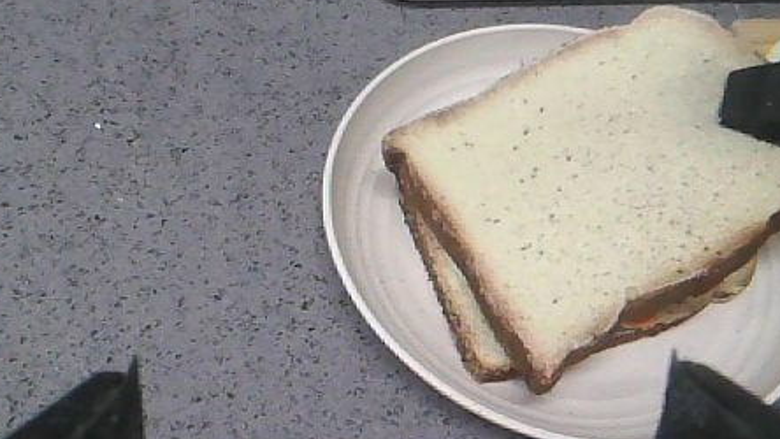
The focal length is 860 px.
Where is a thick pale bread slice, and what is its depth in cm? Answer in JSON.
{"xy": [592, 199], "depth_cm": 31.3}
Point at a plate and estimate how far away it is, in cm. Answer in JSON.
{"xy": [756, 338], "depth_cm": 33.3}
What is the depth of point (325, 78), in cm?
39.7
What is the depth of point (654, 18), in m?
0.347
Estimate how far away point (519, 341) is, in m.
0.291
